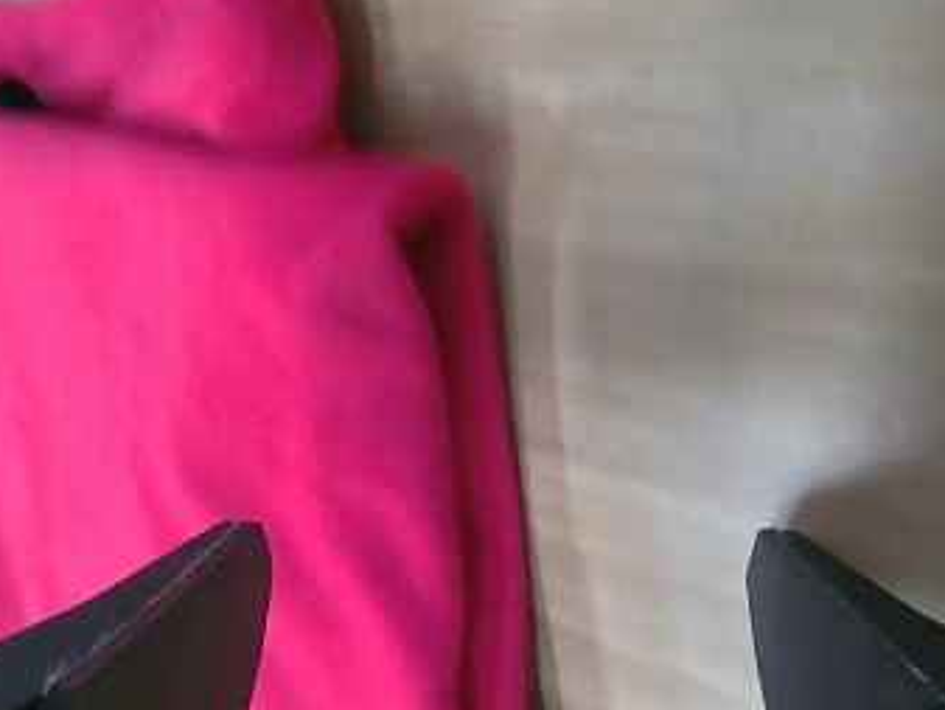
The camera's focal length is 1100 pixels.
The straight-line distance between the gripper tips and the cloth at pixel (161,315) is 7.5 cm.
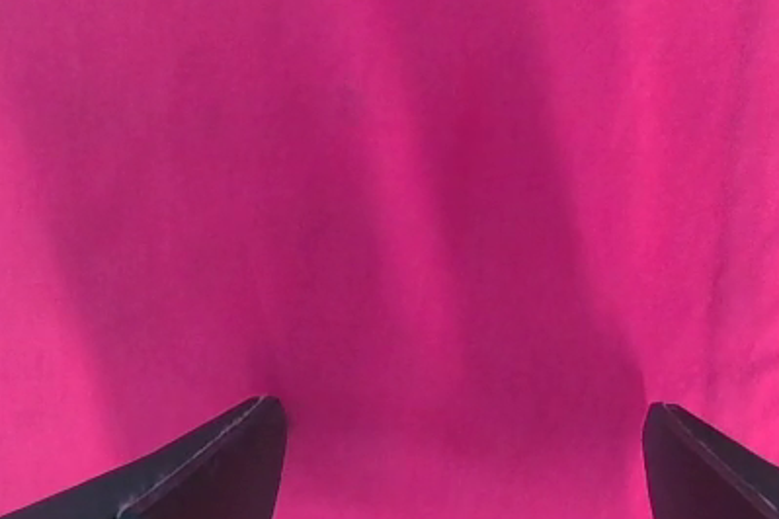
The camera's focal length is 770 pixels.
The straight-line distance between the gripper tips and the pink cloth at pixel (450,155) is 5.1 cm.
